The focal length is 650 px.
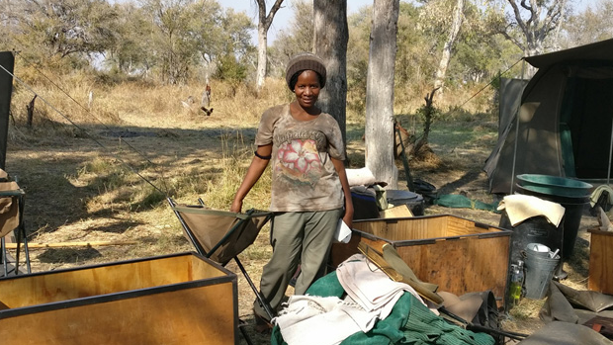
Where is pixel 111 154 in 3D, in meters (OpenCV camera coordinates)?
(-3.91, -0.36, 13.45)

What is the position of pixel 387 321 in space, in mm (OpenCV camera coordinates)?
(433, 800, 3468)

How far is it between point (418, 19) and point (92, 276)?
32.9m

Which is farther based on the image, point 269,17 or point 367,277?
point 269,17

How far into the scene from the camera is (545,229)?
6.01 meters

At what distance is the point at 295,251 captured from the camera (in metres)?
4.02

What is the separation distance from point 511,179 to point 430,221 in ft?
16.0

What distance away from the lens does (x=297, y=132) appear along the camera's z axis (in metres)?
3.92

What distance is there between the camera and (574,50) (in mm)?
8808

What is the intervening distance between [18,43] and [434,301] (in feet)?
86.3

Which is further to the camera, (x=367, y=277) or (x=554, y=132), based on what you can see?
(x=554, y=132)

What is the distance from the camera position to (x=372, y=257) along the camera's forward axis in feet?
14.1

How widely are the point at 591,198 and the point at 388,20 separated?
3.62 metres

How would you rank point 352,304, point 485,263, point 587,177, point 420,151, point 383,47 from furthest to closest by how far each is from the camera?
point 420,151
point 587,177
point 383,47
point 485,263
point 352,304

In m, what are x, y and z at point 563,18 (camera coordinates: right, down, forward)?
(13.63, -8.20, 33.86)

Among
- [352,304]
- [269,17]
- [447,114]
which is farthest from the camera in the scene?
[269,17]

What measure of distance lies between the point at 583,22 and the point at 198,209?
4955 cm

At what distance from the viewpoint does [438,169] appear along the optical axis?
12644 mm

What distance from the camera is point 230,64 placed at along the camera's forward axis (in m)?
25.7

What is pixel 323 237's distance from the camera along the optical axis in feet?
13.1

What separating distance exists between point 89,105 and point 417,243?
17.0m

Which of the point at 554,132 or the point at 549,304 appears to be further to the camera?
the point at 554,132

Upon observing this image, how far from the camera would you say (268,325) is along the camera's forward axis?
4.48m
